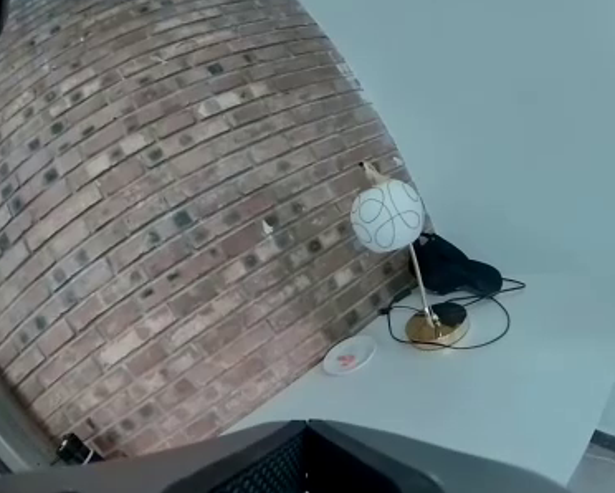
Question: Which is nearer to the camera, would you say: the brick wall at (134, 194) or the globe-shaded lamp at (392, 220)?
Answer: the globe-shaded lamp

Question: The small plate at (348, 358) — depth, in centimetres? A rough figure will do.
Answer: about 60 cm

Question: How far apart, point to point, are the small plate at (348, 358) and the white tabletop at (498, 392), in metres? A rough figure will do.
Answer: about 0.37 m

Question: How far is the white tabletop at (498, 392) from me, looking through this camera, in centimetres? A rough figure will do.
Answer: about 29 cm

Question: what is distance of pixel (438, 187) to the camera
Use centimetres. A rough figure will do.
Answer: about 76 cm

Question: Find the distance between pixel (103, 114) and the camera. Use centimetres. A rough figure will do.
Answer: about 53 cm

